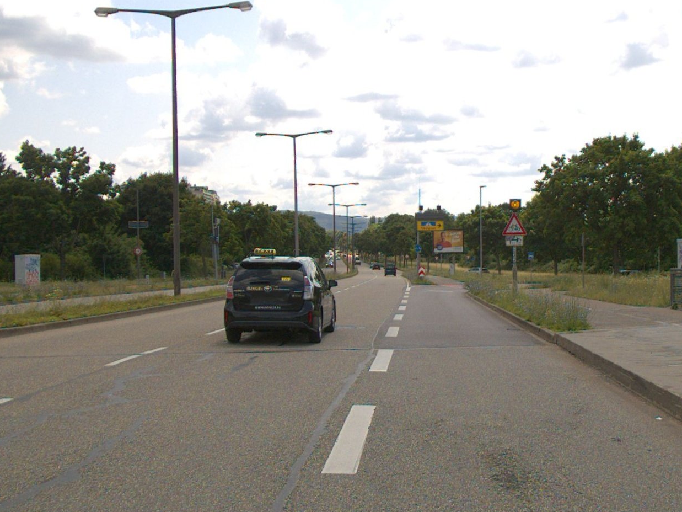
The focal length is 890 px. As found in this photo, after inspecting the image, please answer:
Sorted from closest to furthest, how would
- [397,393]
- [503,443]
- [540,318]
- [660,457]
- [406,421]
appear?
[660,457], [503,443], [406,421], [397,393], [540,318]

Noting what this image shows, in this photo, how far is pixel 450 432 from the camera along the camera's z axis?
7.93 meters

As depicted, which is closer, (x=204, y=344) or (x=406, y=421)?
(x=406, y=421)

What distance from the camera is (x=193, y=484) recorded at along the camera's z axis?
6.08 m

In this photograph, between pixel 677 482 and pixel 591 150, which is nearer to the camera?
pixel 677 482

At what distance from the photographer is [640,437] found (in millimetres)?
7773

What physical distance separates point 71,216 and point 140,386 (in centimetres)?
6882

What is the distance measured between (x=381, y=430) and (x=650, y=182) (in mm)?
69417

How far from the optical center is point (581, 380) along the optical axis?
37.4 feet

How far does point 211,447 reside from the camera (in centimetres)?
725

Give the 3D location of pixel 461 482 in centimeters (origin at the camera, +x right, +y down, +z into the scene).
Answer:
(84, 150, 614)

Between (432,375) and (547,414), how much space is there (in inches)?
120

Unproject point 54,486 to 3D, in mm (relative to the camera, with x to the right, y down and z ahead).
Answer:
(-1901, 1462, 6082)

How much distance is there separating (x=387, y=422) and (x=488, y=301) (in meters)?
26.6

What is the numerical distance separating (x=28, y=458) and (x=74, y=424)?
145 centimetres

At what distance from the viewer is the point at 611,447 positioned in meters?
7.30

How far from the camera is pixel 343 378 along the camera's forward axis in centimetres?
1145

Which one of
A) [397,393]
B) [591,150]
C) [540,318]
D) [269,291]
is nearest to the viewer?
[397,393]

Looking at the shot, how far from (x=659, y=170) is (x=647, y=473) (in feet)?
237

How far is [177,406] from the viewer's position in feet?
30.2

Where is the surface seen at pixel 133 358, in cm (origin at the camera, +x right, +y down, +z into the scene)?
(-309, 146, 1352)

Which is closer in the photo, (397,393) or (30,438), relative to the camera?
(30,438)

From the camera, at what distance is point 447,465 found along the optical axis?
6.62 m
